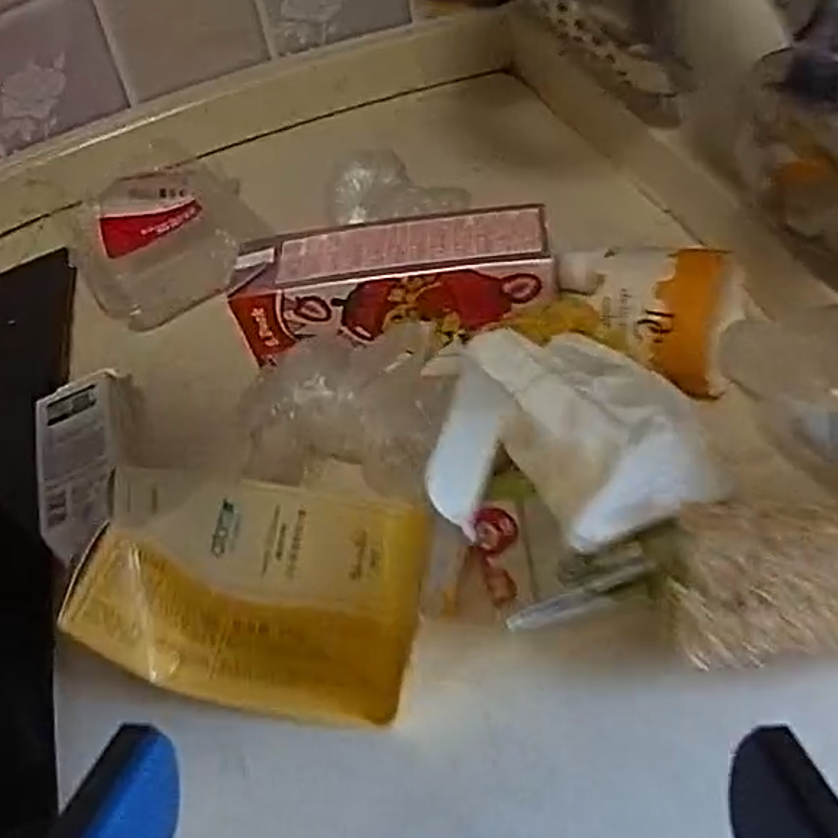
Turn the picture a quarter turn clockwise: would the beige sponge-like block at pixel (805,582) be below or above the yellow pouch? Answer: below
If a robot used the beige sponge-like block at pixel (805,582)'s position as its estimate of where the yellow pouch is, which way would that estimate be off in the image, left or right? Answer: right
